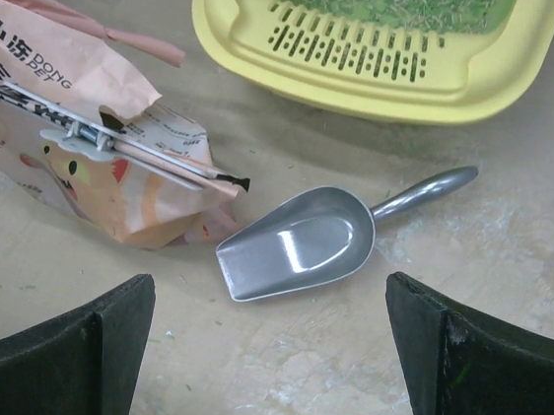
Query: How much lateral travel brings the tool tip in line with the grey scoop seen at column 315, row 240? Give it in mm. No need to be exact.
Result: right 42
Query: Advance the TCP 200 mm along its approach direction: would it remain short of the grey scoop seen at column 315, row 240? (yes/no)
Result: No.
